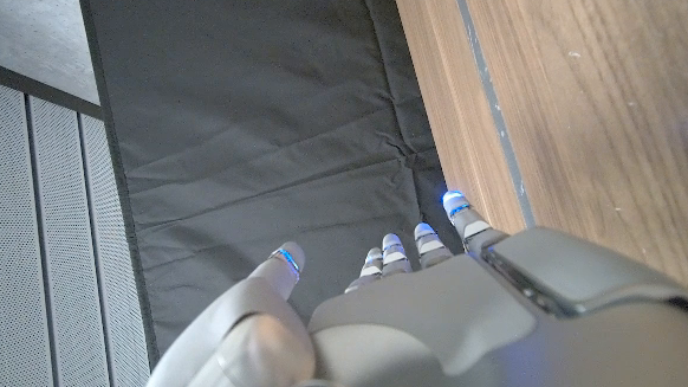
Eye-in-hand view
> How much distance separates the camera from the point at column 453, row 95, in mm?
Somewhere near 365 mm.
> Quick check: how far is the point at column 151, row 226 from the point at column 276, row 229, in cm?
It's about 35.0 cm.
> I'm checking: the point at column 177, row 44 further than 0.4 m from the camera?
Yep
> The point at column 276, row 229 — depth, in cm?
Depth: 61.5 cm.
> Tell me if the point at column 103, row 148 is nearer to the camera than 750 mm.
Nope
